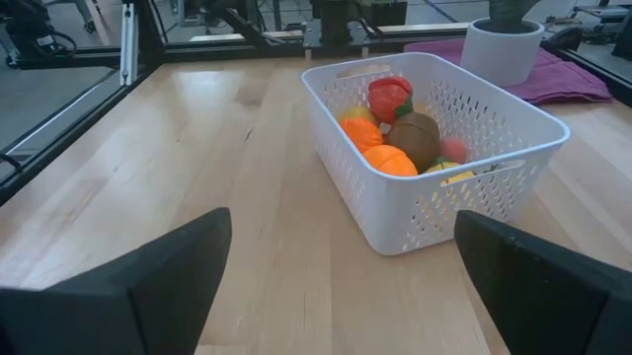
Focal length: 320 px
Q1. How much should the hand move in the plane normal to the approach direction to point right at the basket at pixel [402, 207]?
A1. 0.045m to the right and 0.036m down

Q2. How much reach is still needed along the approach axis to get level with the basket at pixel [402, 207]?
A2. approx. 0.090m

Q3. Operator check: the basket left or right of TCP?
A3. right

